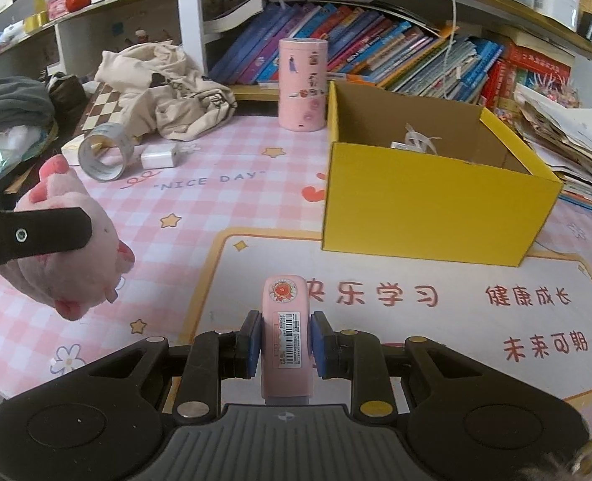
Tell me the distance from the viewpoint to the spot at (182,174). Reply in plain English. The spot at (182,174) has a depth from the camera of 0.416 m.
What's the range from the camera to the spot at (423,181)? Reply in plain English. In this image, the depth of the spot at (423,181) is roughly 0.243 m.
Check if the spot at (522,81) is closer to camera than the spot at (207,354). No
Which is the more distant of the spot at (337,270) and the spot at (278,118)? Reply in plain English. Between the spot at (337,270) and the spot at (278,118), the more distant from the lens is the spot at (278,118).
